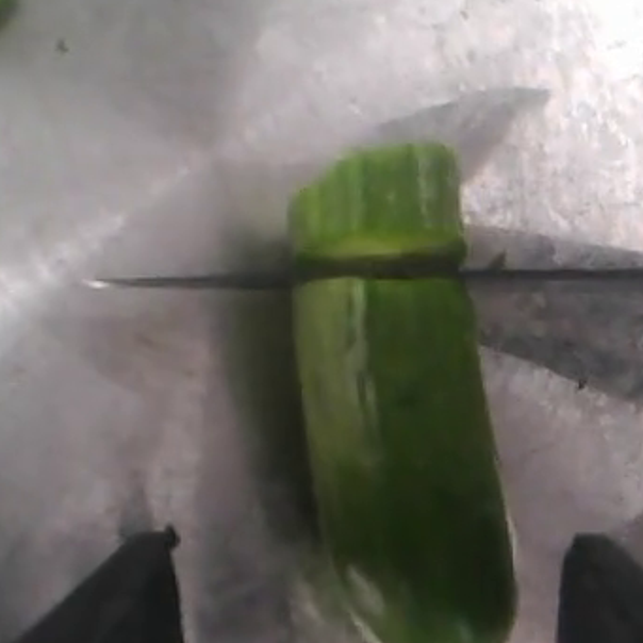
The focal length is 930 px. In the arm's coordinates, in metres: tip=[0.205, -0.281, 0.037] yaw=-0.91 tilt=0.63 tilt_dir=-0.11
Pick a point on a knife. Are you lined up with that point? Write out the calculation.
Knife: pixel (568, 281)
Spot straight below the gripper: (370, 601)
Error right in the image ~ 0.039 m
Error up in the image ~ 0.045 m
Image right, in the arm's axes = (cos(yaw), sin(yaw)) = (cos(-0.91), sin(-0.91)) = (0.614, -0.790)
Image up, in the arm's axes = (-sin(yaw), cos(yaw)) = (0.790, 0.614)
Move = error right * image right + error up * image up = 0.039 * (0.614, -0.790) + 0.045 * (0.790, 0.614) = (0.059, -0.003) m
New position = tip + move = (0.205, -0.281) + (0.059, -0.003) = (0.264, -0.284) m
Length of the move = sqrt(0.059**2 + (-0.003)**2) = 0.059 m
Lined up (within 0.02 m)? 0.059 >= 0.02, so no
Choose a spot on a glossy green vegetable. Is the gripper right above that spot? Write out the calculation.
Glossy green vegetable: pixel (398, 453)
Spot straight below the gripper: (370, 601)
Error right in the image ~ -0.003 m
Error up in the image ~ 0.019 m
Image right, in the arm's axes = (cos(yaw), sin(yaw)) = (cos(-0.91), sin(-0.91)) = (0.614, -0.790)
Image up, in the arm's axes = (-sin(yaw), cos(yaw)) = (0.790, 0.614)
Move = error right * image right + error up * image up = -0.003 * (0.614, -0.790) + 0.019 * (0.790, 0.614) = (0.013, 0.014) m
New position = tip + move = (0.205, -0.281) + (0.013, 0.014) = (0.218, -0.267) m
Length of the move = sqrt(0.013**2 + 0.014**2) = 0.019 m
Lined up (within 0.02 m)? 0.019 < 0.02, so yes
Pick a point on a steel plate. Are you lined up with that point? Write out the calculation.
Steel plate: pixel (61, 378)
Spot straight below the gripper: (370, 601)
Error right in the image ~ -0.038 m
Error up in the image ~ 0.028 m
Image right, in the arm's axes = (cos(yaw), sin(yaw)) = (cos(-0.91), sin(-0.91)) = (0.614, -0.790)
Image up, in the arm's axes = (-sin(yaw), cos(yaw)) = (0.790, 0.614)
Move = error right * image right + error up * image up = -0.038 * (0.614, -0.790) + 0.028 * (0.790, 0.614) = (-0.001, 0.047) m
New position = tip + move = (0.205, -0.281) + (-0.001, 0.047) = (0.204, -0.234) m
Length of the move = sqrt((-0.001)**2 + 0.047**2) = 0.047 m
Lined up (within 0.02 m)? 0.047 >= 0.02, so no
